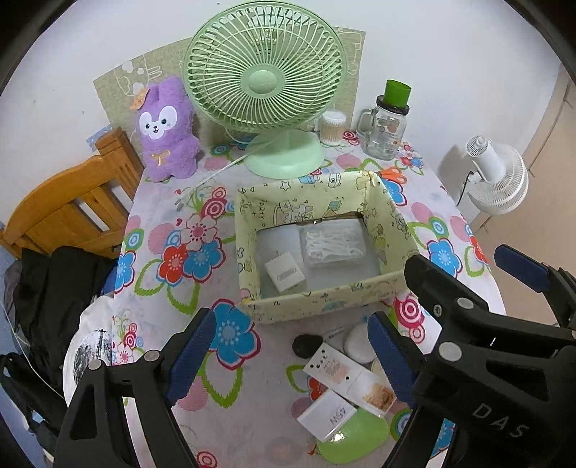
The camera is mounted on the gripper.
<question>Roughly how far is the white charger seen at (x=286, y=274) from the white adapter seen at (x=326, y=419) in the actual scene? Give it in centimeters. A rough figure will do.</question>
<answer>19 cm</answer>
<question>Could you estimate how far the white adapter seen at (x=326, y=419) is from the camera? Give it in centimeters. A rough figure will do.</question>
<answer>19 cm</answer>
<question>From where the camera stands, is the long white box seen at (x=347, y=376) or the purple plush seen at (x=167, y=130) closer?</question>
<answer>The long white box</answer>
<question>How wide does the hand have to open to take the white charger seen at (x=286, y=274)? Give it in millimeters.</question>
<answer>39 mm</answer>
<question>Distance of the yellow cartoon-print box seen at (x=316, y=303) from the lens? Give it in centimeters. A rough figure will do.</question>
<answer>22 cm</answer>
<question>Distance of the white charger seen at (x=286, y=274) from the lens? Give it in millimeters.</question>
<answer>282 mm</answer>
